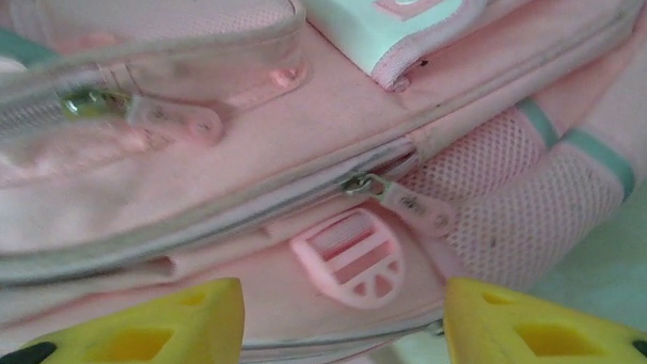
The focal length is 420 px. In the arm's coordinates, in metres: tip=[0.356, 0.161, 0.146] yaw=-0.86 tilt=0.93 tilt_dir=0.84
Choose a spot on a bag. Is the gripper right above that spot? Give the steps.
Bag: at (242, 99)
Going straight down, the gripper lands at: (373, 319)
Gap right in the picture ≈ -0.043 m
Gap up in the picture ≈ 0.075 m
Picture right, in the arm's axes = (cos(yaw), sin(yaw)) = (cos(-0.86), sin(-0.86)) = (0.652, -0.758)
Picture up, in the arm's axes = (-sin(yaw), cos(yaw)) = (0.758, 0.652)
Move = gap right × picture right + gap up × picture up = -0.043 × (0.652, -0.758) + 0.075 × (0.758, 0.652) = (0.029, 0.081) m
New position = tip + move = (0.356, 0.161) + (0.029, 0.081) = (0.385, 0.242) m
Distance to move = √(0.029² + 0.081²) = 0.086 m
Lined up (within 0.02 m)? 0.086 ≥ 0.02, so no
